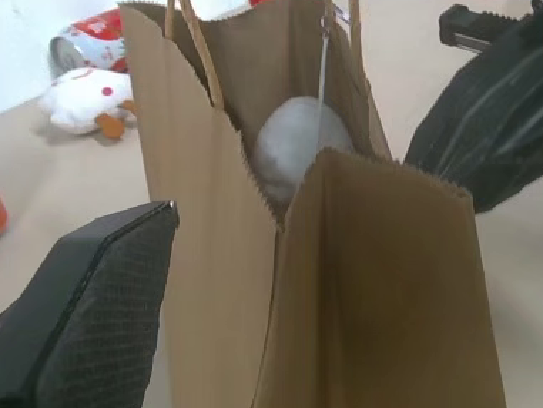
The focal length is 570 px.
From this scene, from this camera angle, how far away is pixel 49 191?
1.407 feet

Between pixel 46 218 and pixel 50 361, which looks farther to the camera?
pixel 46 218

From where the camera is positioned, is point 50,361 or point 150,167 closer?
point 50,361

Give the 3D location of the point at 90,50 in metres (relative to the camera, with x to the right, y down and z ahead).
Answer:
(-0.180, -0.154, 0.581)

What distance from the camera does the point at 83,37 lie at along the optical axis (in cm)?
58.3

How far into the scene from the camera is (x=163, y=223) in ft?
0.327

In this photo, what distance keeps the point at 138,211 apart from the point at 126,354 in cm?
2.6

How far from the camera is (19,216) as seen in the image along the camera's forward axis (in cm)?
40.3

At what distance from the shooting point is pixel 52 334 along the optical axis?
6.3 cm

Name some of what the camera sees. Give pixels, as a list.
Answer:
- white toy (301, 139)

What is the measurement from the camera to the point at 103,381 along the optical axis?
2.82 inches

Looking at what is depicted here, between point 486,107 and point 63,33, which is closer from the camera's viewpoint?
point 486,107

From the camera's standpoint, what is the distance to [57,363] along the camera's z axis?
0.205ft

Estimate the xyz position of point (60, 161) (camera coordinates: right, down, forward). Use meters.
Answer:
(-0.167, -0.034, 0.468)

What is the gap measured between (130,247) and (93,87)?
0.444 m

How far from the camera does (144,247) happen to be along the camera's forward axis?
89mm
